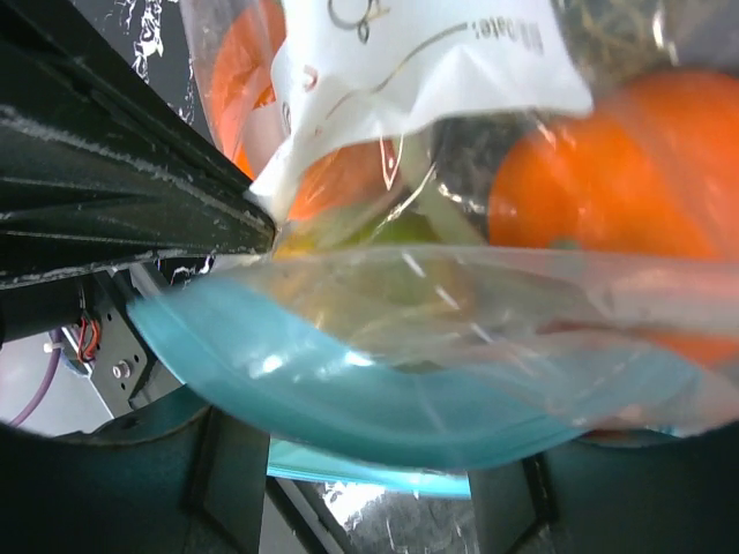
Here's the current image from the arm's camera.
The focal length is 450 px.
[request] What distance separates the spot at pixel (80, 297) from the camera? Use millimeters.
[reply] 339 millimeters
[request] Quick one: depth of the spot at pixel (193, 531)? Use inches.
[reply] 2.8 inches
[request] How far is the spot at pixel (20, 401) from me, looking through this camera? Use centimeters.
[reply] 50.4 centimeters
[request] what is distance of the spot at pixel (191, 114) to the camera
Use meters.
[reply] 0.255 meters
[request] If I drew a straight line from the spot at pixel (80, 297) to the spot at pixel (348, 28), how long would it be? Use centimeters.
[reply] 33.6 centimeters
